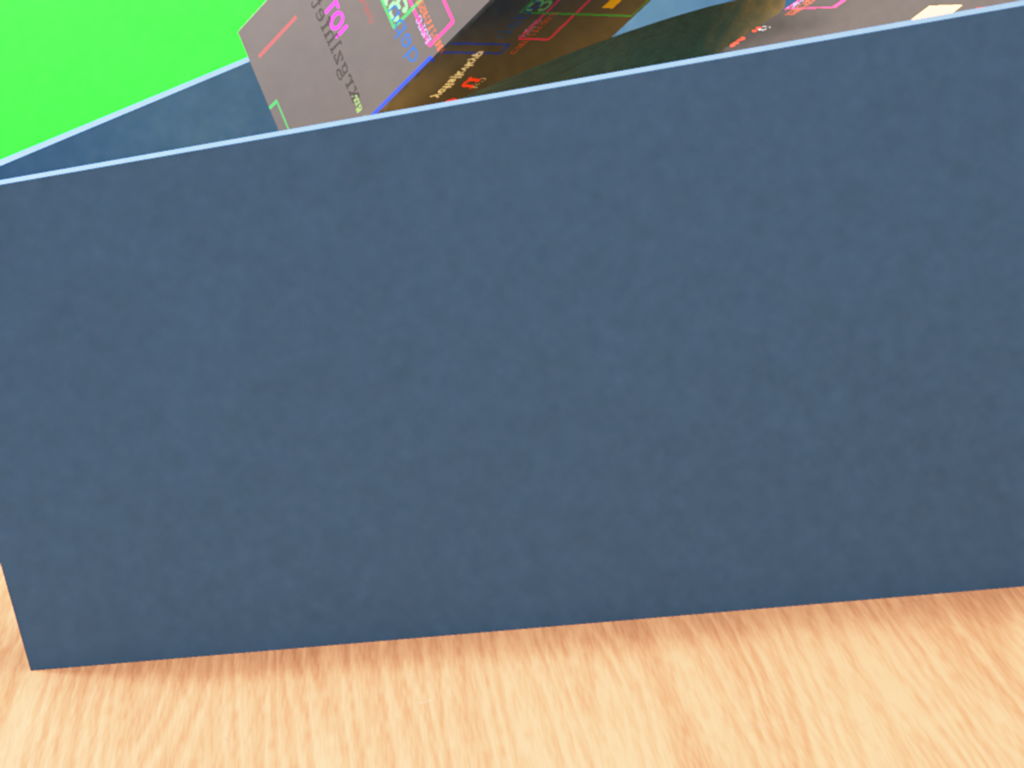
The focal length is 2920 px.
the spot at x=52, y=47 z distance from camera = 1680 mm
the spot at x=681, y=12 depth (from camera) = 1163 mm
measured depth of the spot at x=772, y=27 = 980 mm
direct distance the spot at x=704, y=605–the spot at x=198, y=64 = 855 mm
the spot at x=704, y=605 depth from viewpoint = 907 mm
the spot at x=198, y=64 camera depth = 1687 mm
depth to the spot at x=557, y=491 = 916 mm
